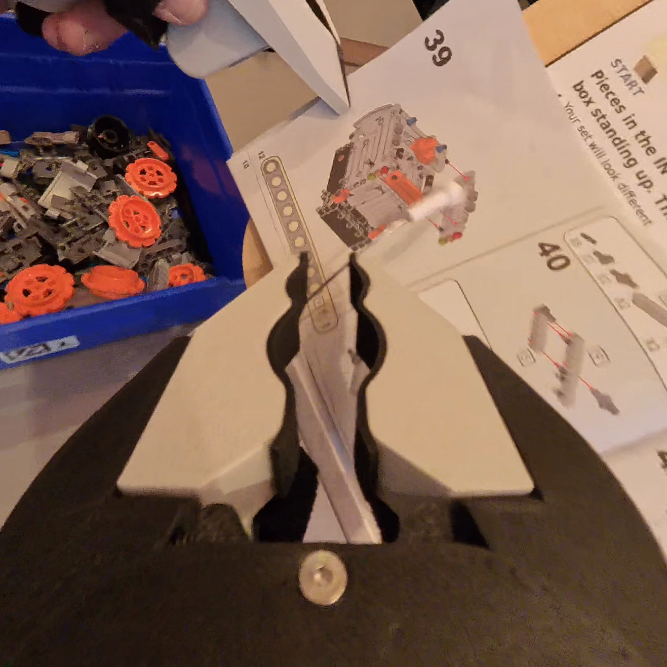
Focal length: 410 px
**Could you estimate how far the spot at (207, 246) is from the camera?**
About 34.6 centimeters.

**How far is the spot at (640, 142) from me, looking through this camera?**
About 14.2 centimeters.

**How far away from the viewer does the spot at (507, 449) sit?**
About 7.2 centimeters.

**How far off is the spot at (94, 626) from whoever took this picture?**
About 4.8 centimeters.

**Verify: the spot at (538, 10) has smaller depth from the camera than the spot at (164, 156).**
Yes.

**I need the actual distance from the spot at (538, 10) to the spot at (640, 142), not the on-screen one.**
About 6.8 centimeters.

